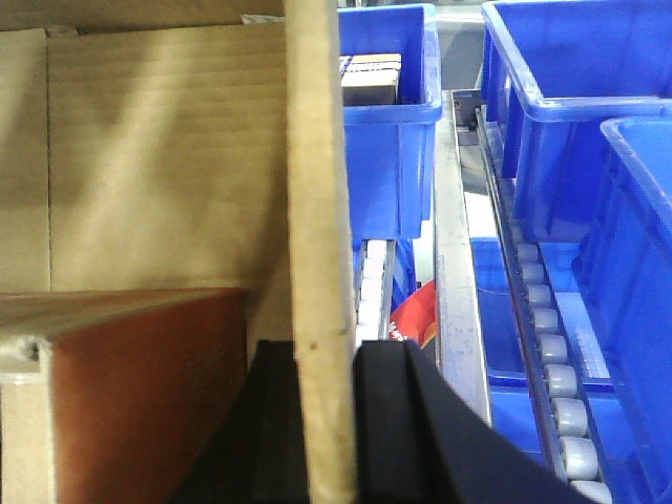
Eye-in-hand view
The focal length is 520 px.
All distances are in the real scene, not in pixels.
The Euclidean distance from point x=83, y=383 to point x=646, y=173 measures 0.391 m.
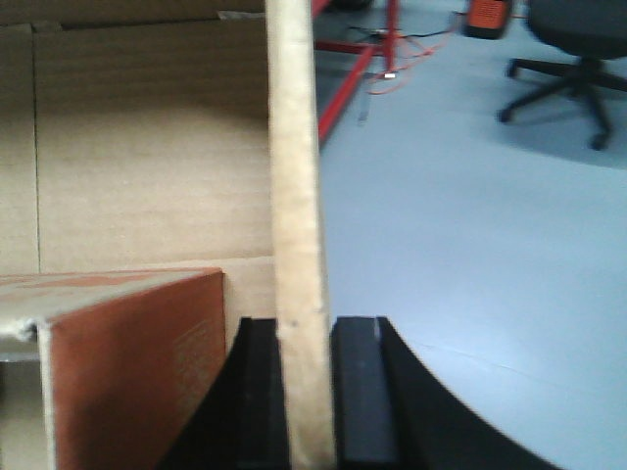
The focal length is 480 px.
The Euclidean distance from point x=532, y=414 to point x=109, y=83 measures 1.043 m.
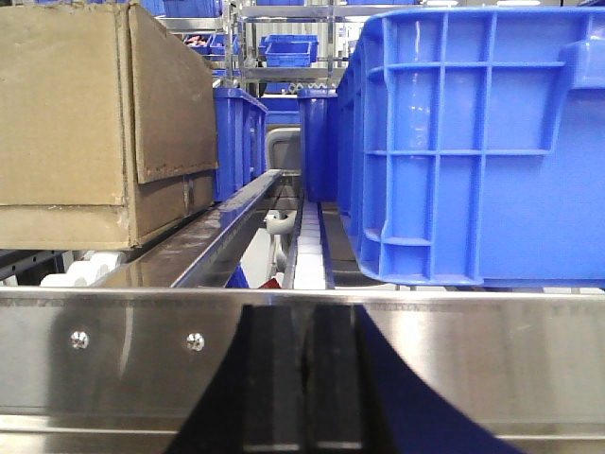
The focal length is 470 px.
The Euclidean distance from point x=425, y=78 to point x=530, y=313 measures 0.138 m.
